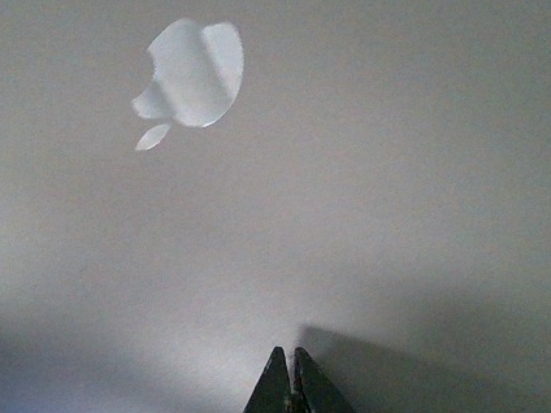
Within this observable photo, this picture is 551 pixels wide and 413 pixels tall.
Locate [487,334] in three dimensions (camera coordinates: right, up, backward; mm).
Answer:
(35, -21, -86)

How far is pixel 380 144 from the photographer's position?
9.7 centimetres

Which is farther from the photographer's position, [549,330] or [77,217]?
[77,217]

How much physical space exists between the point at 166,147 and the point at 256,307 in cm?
4.1

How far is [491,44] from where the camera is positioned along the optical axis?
91 millimetres

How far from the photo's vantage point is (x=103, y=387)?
115 mm

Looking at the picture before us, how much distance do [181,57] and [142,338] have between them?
0.208 ft

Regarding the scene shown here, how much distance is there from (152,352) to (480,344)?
66 mm

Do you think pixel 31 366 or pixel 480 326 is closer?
pixel 480 326

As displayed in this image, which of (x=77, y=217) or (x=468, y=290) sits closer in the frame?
(x=468, y=290)

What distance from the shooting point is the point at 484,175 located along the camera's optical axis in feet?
0.291

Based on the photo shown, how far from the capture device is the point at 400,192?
0.094m

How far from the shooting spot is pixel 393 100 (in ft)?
0.316

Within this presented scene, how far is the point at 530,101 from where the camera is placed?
0.088 m

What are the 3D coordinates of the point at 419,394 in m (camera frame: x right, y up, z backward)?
(0.025, -0.033, -0.090)

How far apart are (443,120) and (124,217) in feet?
0.233

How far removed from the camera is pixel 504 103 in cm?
8.9

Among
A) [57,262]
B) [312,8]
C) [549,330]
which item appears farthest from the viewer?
[57,262]

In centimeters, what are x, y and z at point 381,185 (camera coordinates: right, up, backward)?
(1.9, 0.4, -9.6)

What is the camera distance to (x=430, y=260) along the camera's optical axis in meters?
0.091

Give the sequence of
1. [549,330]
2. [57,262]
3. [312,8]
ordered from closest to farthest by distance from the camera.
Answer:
1. [549,330]
2. [312,8]
3. [57,262]

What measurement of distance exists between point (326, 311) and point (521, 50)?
55 mm

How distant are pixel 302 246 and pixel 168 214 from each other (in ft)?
0.105
